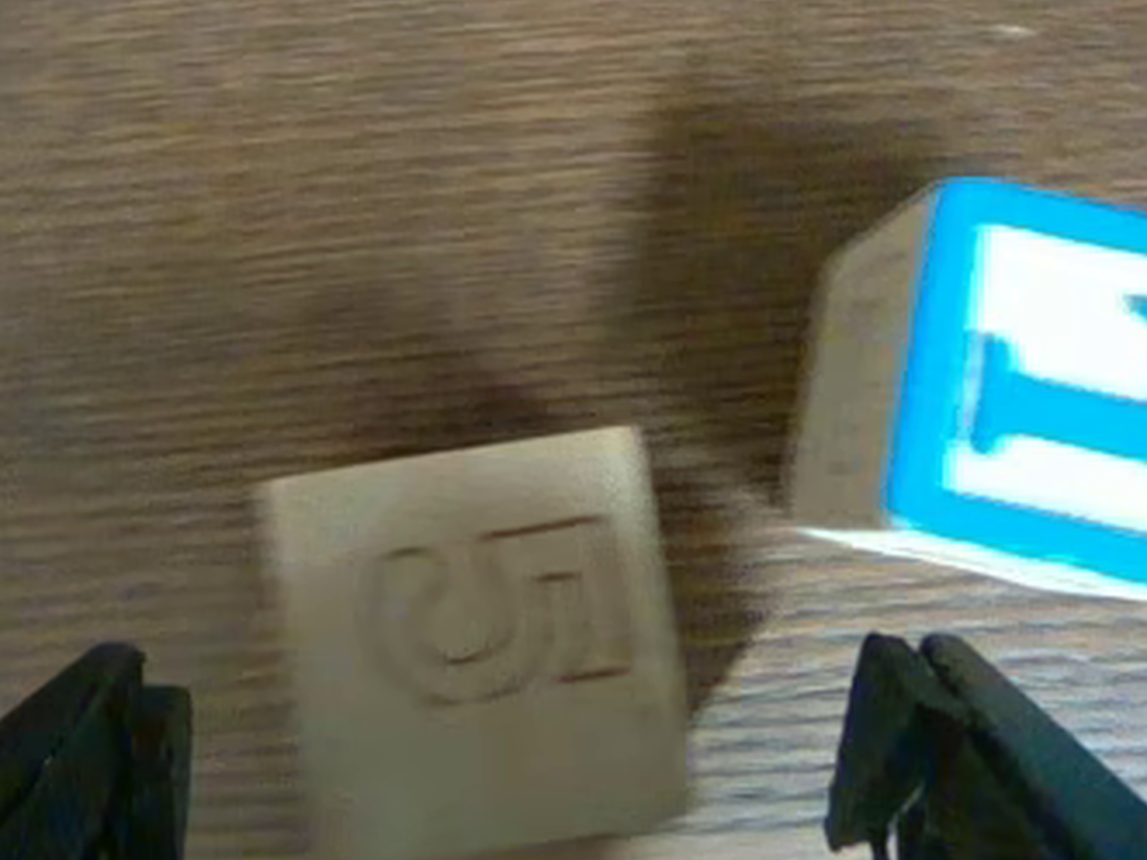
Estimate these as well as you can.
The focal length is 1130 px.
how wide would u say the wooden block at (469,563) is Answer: ~3.0 cm
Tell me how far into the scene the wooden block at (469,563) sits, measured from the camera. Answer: ~9.0 cm
